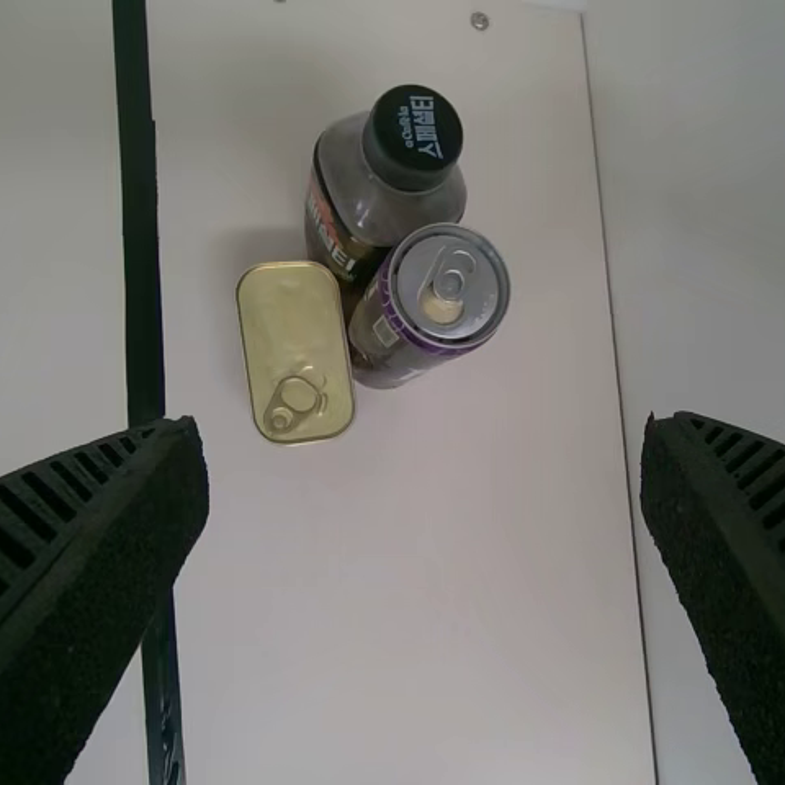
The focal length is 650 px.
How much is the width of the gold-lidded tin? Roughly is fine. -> 5 cm
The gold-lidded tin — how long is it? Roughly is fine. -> 10 cm
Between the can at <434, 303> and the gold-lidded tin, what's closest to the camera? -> The can
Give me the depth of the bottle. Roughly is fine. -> 27 cm
